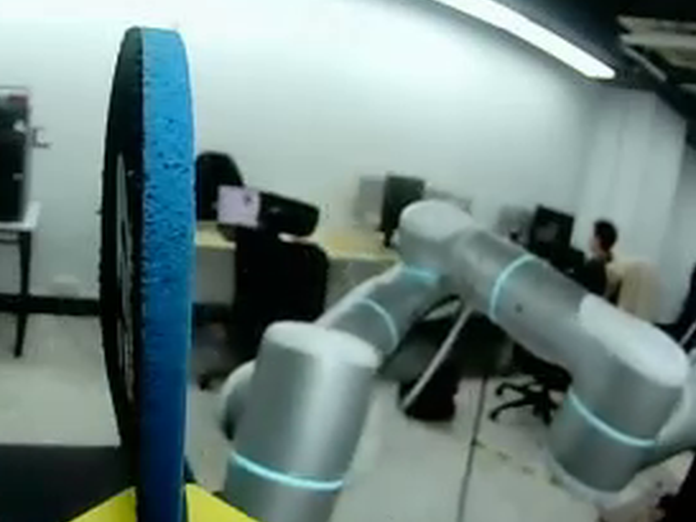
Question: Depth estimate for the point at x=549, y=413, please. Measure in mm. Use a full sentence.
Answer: Along the camera's viewing axis, the point at x=549, y=413 is 3204 millimetres out.

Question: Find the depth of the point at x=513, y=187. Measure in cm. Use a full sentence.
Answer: Along the camera's viewing axis, the point at x=513, y=187 is 441.5 centimetres out.

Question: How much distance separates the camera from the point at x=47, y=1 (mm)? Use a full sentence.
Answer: The range from the camera to the point at x=47, y=1 is 2443 millimetres.

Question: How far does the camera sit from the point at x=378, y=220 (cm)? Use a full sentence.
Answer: The distance between the lens and the point at x=378, y=220 is 369.2 centimetres.

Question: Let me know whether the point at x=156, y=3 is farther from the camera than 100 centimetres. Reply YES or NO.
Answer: YES

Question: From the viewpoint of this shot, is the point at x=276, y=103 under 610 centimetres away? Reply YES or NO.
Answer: YES

